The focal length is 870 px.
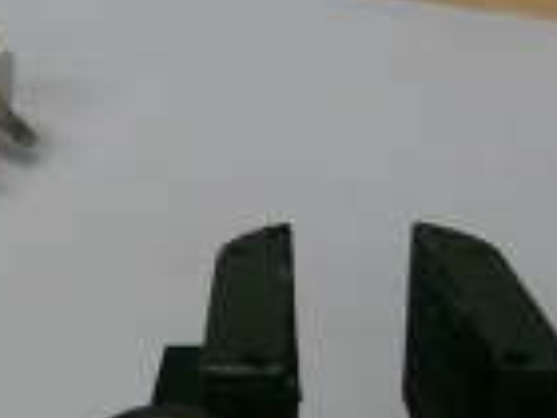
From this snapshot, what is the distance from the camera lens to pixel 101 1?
322 millimetres

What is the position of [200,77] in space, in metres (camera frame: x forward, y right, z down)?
(0.279, -0.025, -0.042)

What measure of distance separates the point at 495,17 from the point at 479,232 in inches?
4.28

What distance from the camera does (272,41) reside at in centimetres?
29.3

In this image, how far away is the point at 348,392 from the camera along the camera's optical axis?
18.1 cm

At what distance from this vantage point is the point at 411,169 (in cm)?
23.6

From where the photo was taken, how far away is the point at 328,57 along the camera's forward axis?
0.282 m

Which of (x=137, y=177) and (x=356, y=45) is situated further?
(x=356, y=45)

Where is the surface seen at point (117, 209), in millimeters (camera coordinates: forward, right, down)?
(231, -43, 0)

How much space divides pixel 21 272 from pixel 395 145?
10.7cm

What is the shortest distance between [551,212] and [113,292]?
4.36 inches

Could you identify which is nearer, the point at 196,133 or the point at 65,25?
the point at 196,133

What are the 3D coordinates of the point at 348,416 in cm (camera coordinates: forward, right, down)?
(17.6, 1.4, 4.3)

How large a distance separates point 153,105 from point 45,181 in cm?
4.4

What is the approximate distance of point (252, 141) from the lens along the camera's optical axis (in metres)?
0.251

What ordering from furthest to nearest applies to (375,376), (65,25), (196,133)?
(65,25) → (196,133) → (375,376)

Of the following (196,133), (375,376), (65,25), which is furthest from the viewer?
(65,25)

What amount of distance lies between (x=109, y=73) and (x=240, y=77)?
4.4cm

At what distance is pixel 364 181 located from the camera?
9.22 inches

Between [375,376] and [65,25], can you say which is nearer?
[375,376]

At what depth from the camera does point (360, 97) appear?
264 mm

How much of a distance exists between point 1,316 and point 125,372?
0.037 meters

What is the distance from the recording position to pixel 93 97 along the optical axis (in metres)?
0.273
